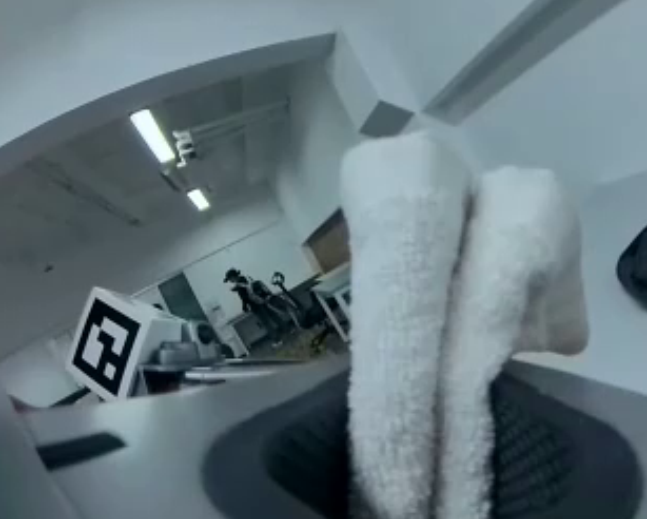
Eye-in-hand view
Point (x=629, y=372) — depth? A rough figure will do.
27cm
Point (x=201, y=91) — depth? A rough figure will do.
341cm
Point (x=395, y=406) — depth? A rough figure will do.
7cm
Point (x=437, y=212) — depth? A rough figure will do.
8cm
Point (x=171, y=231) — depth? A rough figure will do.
622cm
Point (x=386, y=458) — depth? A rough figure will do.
8cm
